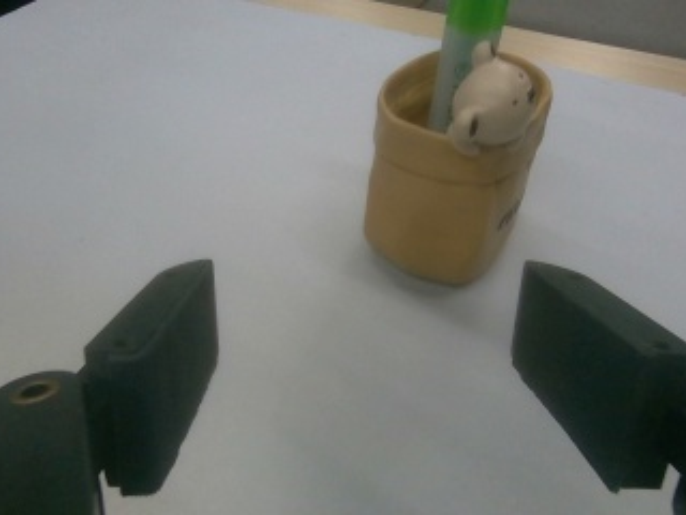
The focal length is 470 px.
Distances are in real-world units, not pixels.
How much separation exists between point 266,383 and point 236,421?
0.064 feet

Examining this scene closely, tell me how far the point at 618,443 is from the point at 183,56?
0.40 meters

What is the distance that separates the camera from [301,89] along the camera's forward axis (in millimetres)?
342

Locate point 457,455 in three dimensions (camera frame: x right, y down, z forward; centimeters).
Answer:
(4.3, 7.5, 17.8)

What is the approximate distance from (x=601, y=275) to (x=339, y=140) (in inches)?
6.64

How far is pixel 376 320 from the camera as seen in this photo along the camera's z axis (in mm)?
216

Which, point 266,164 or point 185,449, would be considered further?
point 266,164

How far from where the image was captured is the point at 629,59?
0.40 meters

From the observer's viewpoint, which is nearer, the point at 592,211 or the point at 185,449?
the point at 185,449

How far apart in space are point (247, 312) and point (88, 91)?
249mm

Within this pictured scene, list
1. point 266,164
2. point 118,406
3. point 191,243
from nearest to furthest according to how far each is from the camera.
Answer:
point 118,406, point 191,243, point 266,164

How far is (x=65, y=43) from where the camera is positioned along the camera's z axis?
15.67 inches

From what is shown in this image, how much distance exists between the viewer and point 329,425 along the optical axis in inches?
7.31

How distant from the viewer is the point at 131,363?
6.3cm

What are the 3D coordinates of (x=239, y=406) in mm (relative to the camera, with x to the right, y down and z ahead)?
(-43, 62, 191)

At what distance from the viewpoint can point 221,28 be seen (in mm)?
406

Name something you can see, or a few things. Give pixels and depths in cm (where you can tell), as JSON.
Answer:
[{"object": "cup", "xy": [451, 194], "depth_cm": 18.5}, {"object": "pen", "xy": [466, 41]}]

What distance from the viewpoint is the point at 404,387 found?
0.642 feet
